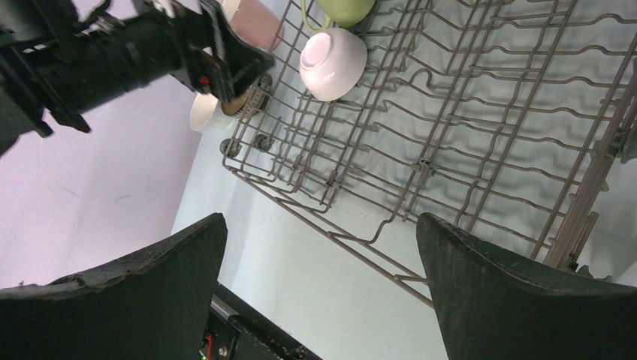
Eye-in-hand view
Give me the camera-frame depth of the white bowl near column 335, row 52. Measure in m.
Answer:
0.449
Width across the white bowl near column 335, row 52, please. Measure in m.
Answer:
0.100
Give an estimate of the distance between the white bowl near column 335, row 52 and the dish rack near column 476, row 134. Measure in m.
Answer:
0.223
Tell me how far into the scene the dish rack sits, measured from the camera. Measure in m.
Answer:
0.338
